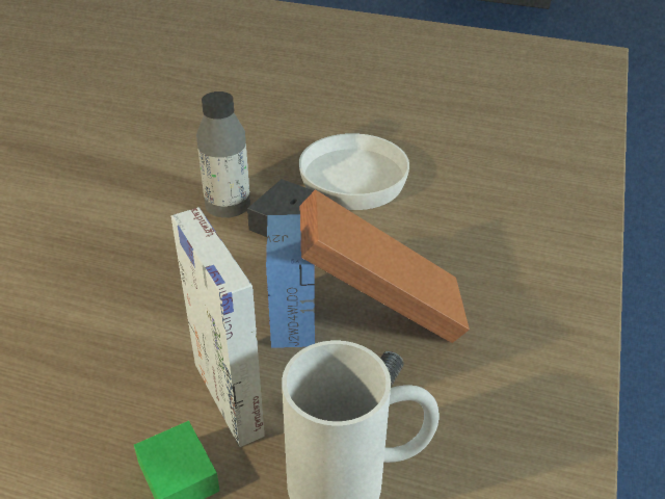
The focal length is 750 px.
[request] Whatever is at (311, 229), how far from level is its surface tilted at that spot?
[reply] About 51°.
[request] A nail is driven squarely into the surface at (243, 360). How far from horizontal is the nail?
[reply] About 0°.
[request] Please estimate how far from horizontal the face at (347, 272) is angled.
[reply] About 90°.
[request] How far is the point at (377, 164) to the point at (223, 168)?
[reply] About 19.1cm.
